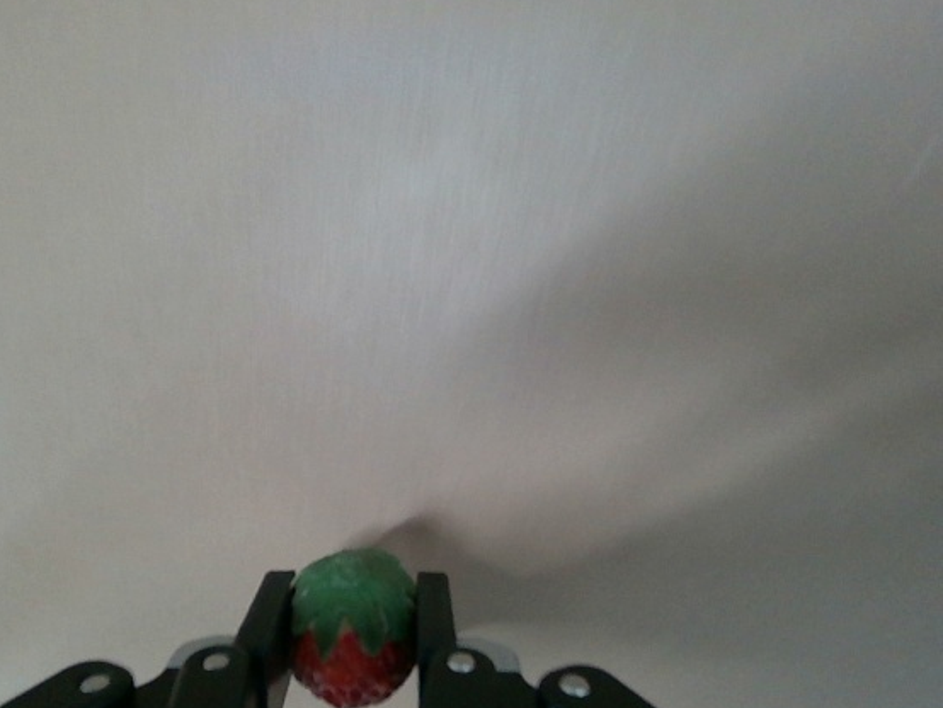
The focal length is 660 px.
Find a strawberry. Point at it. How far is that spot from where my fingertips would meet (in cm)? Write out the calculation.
Where the fingertips would meet: at (359, 611), depth ≈ 16.4 cm
Strawberry: at (354, 594), depth ≈ 13.7 cm
Forward = object depth - fingertip depth = 13.7 - 16.4 = -2.7 cm
Right of the fingertips ≈ 0.1 cm
Down from the fingertips ≈ -1.3 cm
Total distance = √(forward² + right² + down²) = √((-2.7)² + 0.1² + (-1.3)²) = 3.0 cm
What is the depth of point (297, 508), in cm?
18.4
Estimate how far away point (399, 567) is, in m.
0.150
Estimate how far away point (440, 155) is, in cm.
15.2
